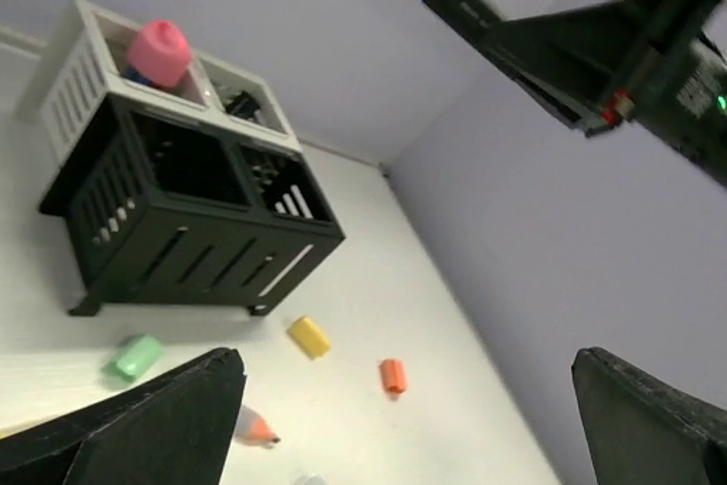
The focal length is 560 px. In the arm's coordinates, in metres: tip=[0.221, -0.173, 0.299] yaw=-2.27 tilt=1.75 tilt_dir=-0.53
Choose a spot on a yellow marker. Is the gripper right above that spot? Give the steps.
Yellow marker: pixel (305, 331)
Going straight down, the gripper lands: below the image
Gap right in the image ≈ 0.095 m
Gap up in the image ≈ 0.327 m
Image right, in the arm's axes = (cos(yaw), sin(yaw)) = (cos(-2.27), sin(-2.27)) = (-0.644, -0.765)
Image up, in the arm's axes = (-sin(yaw), cos(yaw)) = (0.765, -0.644)
Move = gap right · image right + gap up · image up = 0.095 · (-0.644, -0.765) + 0.327 · (0.765, -0.644) = (0.189, -0.283) m
Target = tip + move = (0.221, -0.173) + (0.189, -0.283) = (0.410, -0.456) m
Distance to move = √(0.189² + (-0.283)²) = 0.340 m
Lined up (within 0.02 m)? 0.340 ≥ 0.02, so no
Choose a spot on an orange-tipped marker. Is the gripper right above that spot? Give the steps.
Orange-tipped marker: pixel (251, 431)
Going straight down, the gripper lands: below the image
Gap right in the image ≈ 0.074 m
Gap up in the image ≈ 0.189 m
Image right, in the arm's axes = (cos(yaw), sin(yaw)) = (cos(-2.27), sin(-2.27)) = (-0.644, -0.765)
Image up, in the arm's axes = (-sin(yaw), cos(yaw)) = (0.765, -0.644)
Move = gap right · image right + gap up · image up = 0.074 · (-0.644, -0.765) + 0.189 · (0.765, -0.644) = (0.097, -0.178) m
Target = tip + move = (0.221, -0.173) + (0.097, -0.178) = (0.318, -0.351) m
Distance to move = √(0.097² + (-0.178)²) = 0.203 m
Lined up (within 0.02 m)? 0.203 ≥ 0.02, so no
